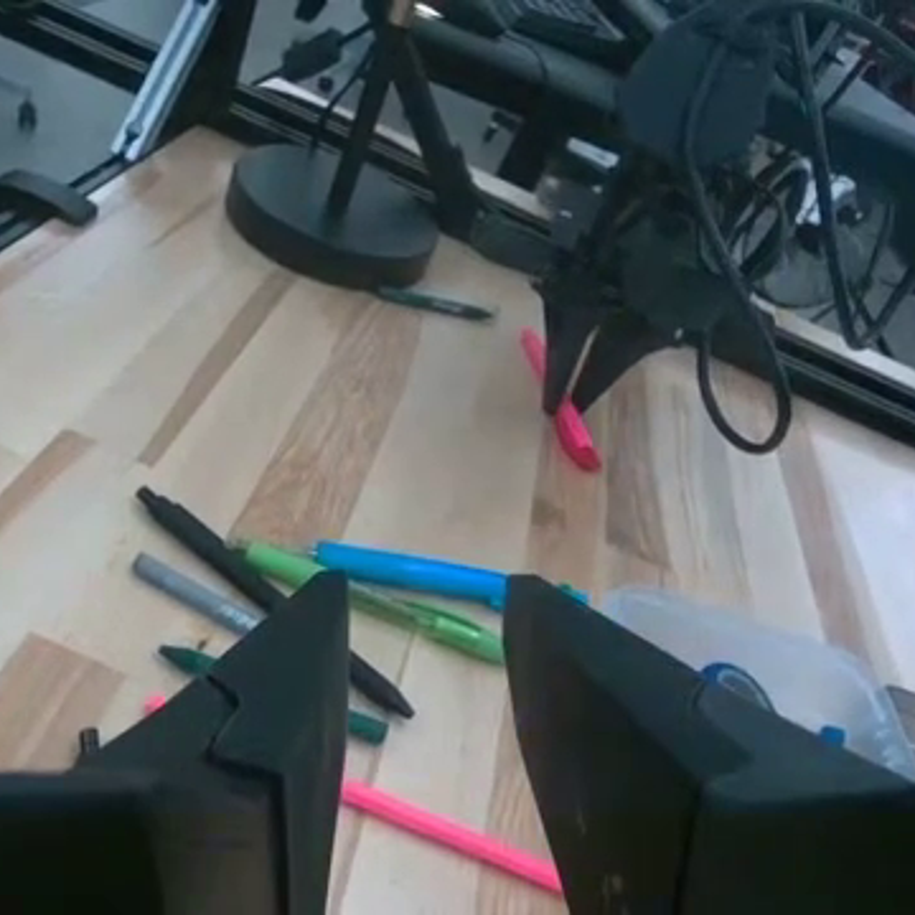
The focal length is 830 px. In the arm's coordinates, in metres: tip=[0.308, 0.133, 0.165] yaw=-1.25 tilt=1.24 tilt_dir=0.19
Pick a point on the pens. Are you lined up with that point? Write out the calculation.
Pens: at (374, 573)
Where the gripper would land if lowered vertically: below the picture
Error right in the picture ≈ 0.063 m
Error up in the picture ≈ 0.169 m
Picture right, in the arm's axes = (cos(yaw), sin(yaw)) = (cos(-1.25), sin(-1.25)) = (0.315, -0.949)
Picture up, in the arm's axes = (-sin(yaw), cos(yaw)) = (0.949, 0.315)
Move = error right × picture right + error up × picture up = 0.063 × (0.315, -0.949) + 0.169 × (0.949, 0.315) = (0.180, -0.007) m
Target = tip + move = (0.308, 0.133) + (0.180, -0.007) = (0.488, 0.126) m
Length of the move = √(0.180² + (-0.007)²) = 0.180 m
Lined up (within 0.02 m)? 0.180 ≥ 0.02, so no
